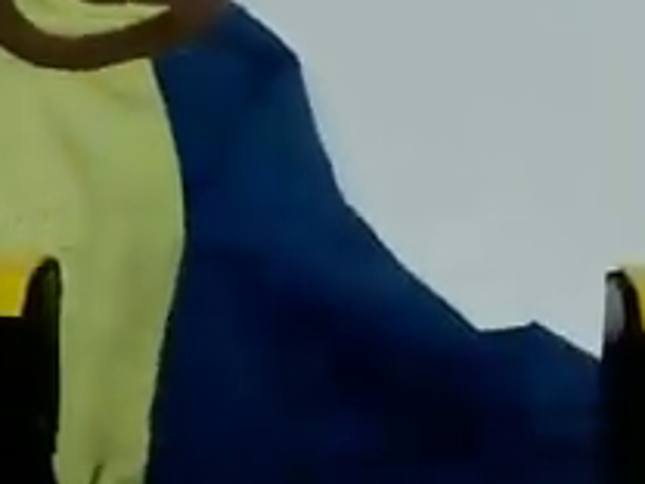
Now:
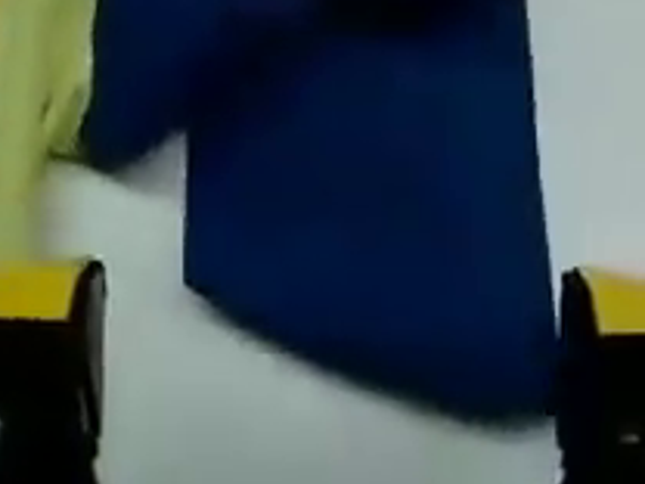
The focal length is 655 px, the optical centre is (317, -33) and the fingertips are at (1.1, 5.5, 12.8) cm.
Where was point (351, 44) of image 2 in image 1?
[432, 476]
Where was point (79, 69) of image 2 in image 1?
[134, 444]
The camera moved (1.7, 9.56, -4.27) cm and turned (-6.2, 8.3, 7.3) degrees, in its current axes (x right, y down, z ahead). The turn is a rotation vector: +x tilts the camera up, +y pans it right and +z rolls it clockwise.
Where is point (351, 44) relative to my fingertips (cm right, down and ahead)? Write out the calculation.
In image 1: (432, 476)
Lens distortion: too large to triangulate
Depth ≈ 20.0 cm
Right of the camera = (x - centre x) * depth / focal length = (351 - 317) * 20.0 / 655 = 1.0 cm
Down from the camera = (y - centre y) * depth / focal length = (44 - (-33)) * 20.0 / 655 = 2.4 cm
From the fingertips = (right, down, depth) - fingertips = (1.0, 2.4, 20.0) - (1.1, 5.5, 12.8) = (-0.1, -3.1, 7.2) cm
Between the fingers? no
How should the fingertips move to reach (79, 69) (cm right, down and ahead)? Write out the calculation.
In image 1: (134, 444)
Lens distortion: too large to triangulate
Depth ≈ 19.7 cm
Right of the camera ≈ -7.6 cm
Down from the camera ≈ 3.2 cm
From the fingertips = (right, down, depth) - fingertips = (-7.6, 3.2, 19.7) - (1.1, 5.5, 12.8) = (-8.7, -2.3, 6.9) cm
Between the fingers? no
